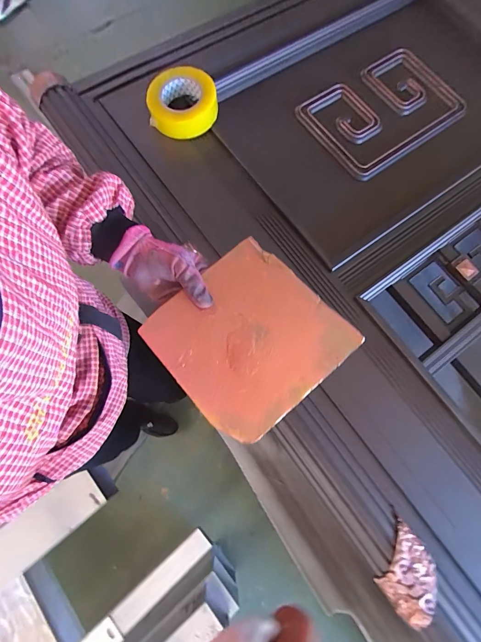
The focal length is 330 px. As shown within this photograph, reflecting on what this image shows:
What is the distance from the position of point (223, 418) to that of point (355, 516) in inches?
11.04

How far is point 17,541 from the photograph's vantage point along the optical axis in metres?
0.741

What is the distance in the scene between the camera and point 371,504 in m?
0.474

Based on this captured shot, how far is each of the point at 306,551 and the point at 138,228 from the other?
0.609m

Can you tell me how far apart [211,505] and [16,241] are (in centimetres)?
115.3

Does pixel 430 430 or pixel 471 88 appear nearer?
pixel 430 430

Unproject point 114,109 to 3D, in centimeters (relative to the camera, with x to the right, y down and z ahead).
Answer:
(-24.5, -41.2, 63.9)

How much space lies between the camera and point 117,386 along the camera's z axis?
472mm

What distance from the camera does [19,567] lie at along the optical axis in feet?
2.346

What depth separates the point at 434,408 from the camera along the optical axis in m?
0.534

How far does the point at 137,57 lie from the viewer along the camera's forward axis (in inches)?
25.77

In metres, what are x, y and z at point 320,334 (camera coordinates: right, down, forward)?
(0.086, 0.014, 0.354)

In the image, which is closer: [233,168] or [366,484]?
[366,484]

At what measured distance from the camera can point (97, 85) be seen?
0.640m

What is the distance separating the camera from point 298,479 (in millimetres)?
629

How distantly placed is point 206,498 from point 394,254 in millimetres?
1016

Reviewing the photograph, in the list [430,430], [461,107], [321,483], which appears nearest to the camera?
[321,483]

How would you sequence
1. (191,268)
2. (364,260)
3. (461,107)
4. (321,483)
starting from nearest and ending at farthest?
(191,268) → (321,483) → (364,260) → (461,107)

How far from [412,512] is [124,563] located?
1.039 m

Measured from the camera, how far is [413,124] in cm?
71.4

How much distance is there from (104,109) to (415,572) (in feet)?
3.022

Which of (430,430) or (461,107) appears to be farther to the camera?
(461,107)

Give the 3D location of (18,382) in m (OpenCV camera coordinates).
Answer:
(-0.156, 0.043, 0.230)
